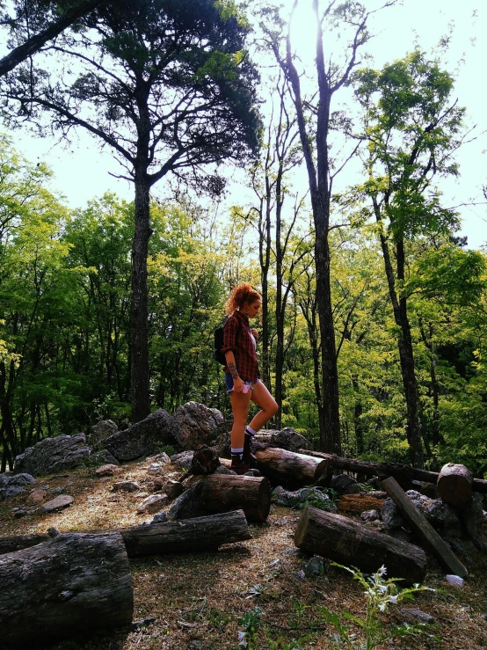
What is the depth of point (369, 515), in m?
4.648
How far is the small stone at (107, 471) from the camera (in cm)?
736.9
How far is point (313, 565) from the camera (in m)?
3.342
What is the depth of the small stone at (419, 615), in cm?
282.3
